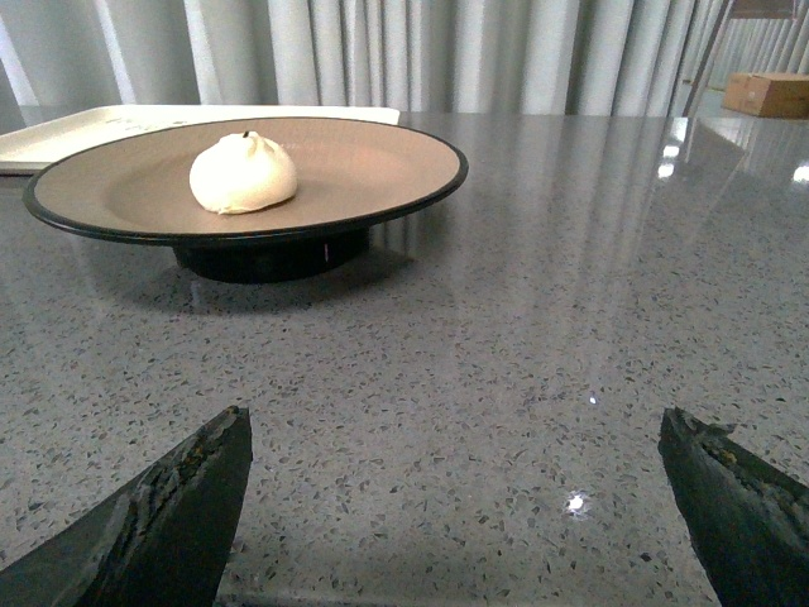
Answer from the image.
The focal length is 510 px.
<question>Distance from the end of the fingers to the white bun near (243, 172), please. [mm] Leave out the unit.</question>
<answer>209</answer>
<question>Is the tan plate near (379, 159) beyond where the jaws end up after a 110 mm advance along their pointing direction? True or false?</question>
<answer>true</answer>
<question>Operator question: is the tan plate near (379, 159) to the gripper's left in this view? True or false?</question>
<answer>true</answer>
